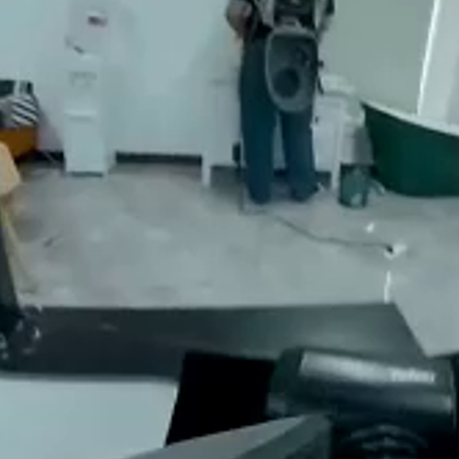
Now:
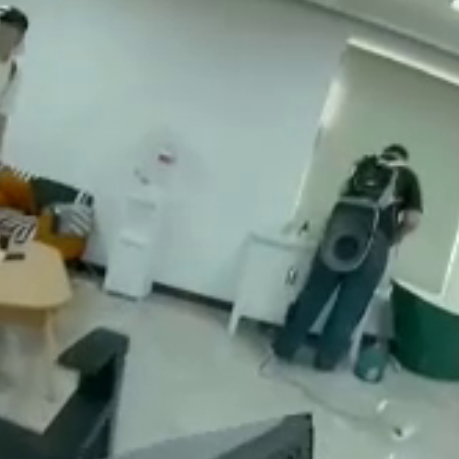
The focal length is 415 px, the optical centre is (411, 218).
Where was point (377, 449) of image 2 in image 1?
[372, 270]
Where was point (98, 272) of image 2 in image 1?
[57, 158]
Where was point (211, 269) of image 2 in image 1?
[172, 125]
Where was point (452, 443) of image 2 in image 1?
[445, 255]
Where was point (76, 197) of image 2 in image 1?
[13, 88]
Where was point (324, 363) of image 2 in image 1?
[302, 196]
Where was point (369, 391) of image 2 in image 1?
[355, 216]
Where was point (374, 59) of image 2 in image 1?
out of view
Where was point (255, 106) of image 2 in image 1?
out of view
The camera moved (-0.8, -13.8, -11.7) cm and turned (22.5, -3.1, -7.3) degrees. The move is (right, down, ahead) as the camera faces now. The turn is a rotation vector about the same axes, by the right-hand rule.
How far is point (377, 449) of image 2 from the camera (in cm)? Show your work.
Match in image 1: (372, 270)
Lens distortion: too large to triangulate
Estimated depth: about 201.6 cm
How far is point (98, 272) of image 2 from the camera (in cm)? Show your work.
Match in image 1: (57, 158)
Lens distortion: too large to triangulate
Estimated depth: about 300.0 cm
